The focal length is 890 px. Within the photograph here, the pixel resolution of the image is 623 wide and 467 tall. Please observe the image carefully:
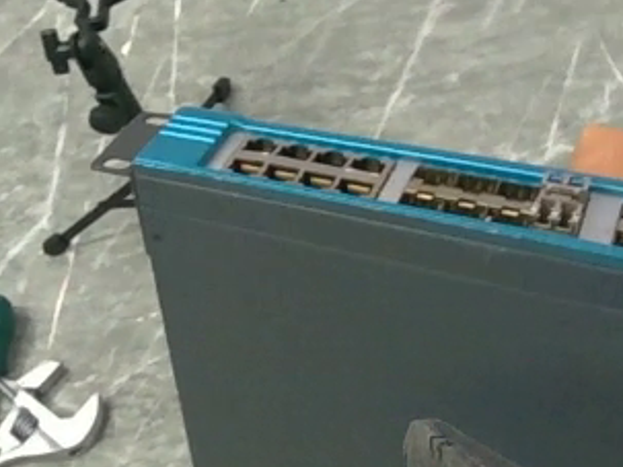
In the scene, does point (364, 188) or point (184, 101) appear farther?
point (184, 101)

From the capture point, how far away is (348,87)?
71.1 centimetres

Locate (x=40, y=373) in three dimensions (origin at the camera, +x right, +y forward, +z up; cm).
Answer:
(-19.7, 62.1, -10.1)

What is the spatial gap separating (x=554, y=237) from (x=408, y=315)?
62mm

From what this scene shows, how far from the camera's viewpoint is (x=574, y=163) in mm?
631

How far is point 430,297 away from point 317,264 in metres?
0.042

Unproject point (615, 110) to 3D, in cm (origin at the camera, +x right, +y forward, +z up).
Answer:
(20.4, 65.9, 8.2)

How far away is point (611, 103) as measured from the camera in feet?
2.171

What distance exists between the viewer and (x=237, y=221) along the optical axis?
0.331m

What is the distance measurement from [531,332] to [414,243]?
5.0cm

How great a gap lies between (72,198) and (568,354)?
0.491m

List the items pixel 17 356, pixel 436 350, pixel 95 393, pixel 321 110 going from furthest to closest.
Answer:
1. pixel 321 110
2. pixel 17 356
3. pixel 95 393
4. pixel 436 350

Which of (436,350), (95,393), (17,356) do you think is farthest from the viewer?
(17,356)

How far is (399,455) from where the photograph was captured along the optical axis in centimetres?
38.3

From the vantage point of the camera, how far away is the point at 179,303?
0.374m

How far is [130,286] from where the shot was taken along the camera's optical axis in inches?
25.96

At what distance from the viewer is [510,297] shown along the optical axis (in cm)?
30.6

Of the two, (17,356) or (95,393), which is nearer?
(95,393)

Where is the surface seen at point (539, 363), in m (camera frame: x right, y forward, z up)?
(0.077, 0.319, -0.045)

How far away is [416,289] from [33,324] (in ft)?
1.387

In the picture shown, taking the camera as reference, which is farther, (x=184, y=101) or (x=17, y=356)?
(x=184, y=101)

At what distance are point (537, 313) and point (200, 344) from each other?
0.485ft

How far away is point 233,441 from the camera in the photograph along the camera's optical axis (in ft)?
1.396
